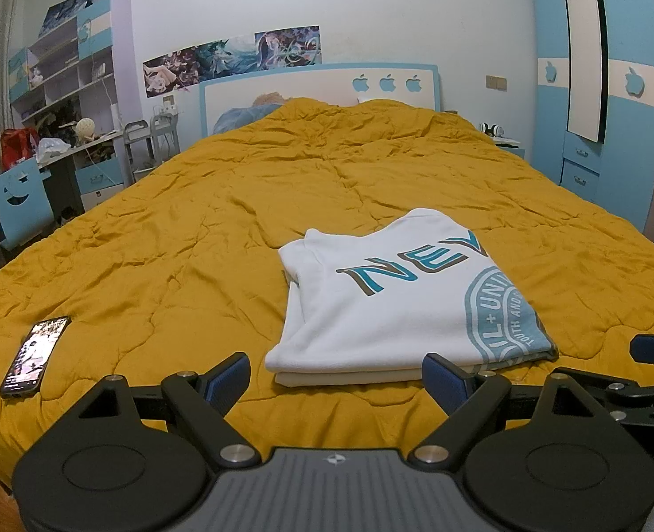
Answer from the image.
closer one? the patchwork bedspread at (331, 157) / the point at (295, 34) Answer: no patchwork bedspread in this image
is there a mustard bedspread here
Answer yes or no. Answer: yes
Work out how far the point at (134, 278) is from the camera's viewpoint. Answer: about 17.0 inches
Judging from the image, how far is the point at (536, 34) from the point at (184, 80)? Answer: about 99.9 inches
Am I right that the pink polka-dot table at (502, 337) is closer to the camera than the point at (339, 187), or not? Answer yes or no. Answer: can't see any pink polka-dot table
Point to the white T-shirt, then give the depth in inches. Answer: (391, 306), 11.5 inches
